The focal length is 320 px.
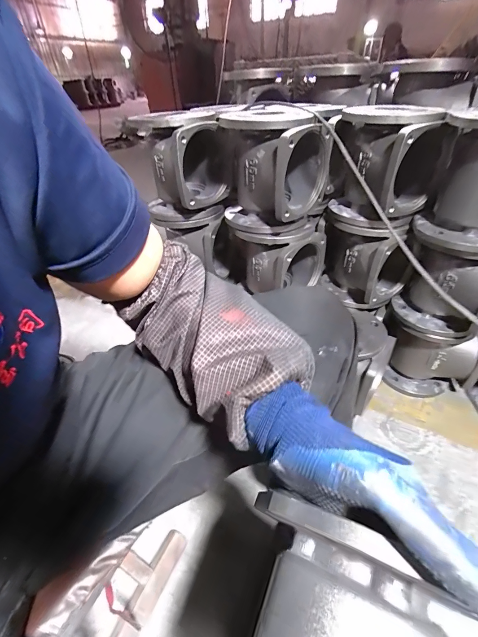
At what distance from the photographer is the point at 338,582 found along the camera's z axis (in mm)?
201

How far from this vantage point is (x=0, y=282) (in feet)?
0.571

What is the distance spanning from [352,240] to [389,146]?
20.2 cm

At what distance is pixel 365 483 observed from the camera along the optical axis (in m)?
0.172

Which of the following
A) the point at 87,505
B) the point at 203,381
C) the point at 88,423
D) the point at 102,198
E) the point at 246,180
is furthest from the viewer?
the point at 246,180

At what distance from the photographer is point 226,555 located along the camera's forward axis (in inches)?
21.37

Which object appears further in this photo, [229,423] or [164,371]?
[164,371]

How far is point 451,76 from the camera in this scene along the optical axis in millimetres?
596

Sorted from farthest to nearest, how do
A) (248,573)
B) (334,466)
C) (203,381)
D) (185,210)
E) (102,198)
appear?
(185,210)
(248,573)
(203,381)
(102,198)
(334,466)

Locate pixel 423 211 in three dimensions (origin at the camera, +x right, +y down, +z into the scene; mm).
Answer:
(376, -217, 646)

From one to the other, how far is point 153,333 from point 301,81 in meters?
0.948

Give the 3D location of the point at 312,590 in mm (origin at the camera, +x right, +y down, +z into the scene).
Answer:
(47, 173, 202)

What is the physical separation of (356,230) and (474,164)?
21.5 centimetres

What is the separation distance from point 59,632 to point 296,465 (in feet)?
1.047

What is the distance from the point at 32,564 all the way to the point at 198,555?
0.364 m

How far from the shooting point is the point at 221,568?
53.0cm

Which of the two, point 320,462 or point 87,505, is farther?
point 87,505

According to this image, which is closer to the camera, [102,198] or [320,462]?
[320,462]

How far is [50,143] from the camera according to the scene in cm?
17.3

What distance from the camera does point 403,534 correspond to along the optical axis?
160mm

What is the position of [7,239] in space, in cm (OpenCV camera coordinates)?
(-12.6, -4.3, 17.2)

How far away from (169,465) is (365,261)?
579mm

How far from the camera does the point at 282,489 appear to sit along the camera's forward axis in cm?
60.3
